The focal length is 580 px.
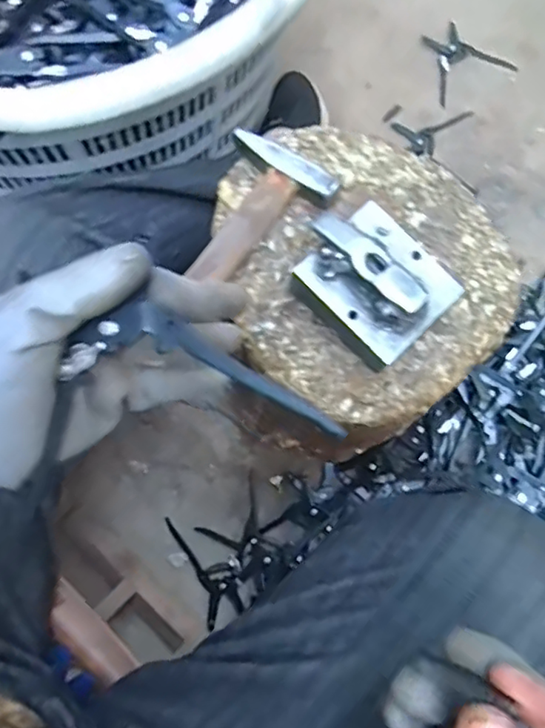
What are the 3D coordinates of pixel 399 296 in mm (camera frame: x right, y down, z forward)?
(83, -44, 377)

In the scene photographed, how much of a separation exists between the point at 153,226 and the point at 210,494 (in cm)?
33.8

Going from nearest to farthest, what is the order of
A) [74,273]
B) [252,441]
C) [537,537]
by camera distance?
[74,273] → [537,537] → [252,441]

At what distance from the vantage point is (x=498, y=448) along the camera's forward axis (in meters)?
0.674

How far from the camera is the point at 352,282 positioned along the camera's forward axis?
0.395 m

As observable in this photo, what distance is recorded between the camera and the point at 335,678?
1.017 ft

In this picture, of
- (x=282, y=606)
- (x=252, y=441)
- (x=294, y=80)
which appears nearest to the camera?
(x=282, y=606)

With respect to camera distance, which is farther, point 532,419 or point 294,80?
point 294,80

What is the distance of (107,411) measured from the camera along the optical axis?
0.274 meters

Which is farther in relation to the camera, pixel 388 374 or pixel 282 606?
pixel 388 374

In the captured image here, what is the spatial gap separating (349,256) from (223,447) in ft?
1.309

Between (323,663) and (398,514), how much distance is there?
9.3 cm

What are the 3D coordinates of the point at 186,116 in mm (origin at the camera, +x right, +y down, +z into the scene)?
(-83, -242, 563)

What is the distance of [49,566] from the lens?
0.440 metres

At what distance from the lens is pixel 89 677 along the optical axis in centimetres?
44.7

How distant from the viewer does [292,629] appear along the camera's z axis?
33.3cm

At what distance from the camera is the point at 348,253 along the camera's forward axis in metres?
0.388

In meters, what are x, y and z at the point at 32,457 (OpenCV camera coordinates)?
(-0.100, 0.039, 0.242)

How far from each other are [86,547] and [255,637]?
380 millimetres

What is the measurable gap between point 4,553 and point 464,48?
3.132ft

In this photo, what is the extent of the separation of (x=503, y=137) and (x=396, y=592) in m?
0.774

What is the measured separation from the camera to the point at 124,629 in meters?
0.666

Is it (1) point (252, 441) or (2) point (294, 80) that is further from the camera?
(2) point (294, 80)
